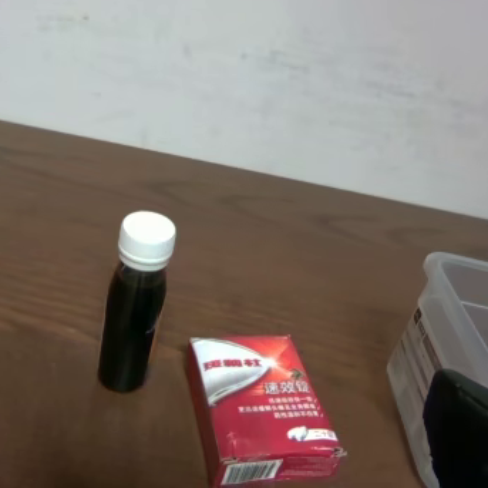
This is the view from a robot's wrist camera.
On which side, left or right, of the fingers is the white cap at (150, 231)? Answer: left
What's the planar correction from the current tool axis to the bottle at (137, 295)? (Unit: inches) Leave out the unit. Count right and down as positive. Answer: (-1.2, 2.7)
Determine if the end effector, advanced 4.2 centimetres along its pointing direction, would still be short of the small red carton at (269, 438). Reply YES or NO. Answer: YES.
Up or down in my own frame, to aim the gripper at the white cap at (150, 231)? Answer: down
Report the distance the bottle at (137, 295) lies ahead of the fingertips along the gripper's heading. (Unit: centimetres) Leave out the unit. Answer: 13.9
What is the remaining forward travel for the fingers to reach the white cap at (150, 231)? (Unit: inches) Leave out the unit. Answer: 5.7
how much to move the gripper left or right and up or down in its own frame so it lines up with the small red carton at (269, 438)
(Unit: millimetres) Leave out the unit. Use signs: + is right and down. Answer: (40, 133)
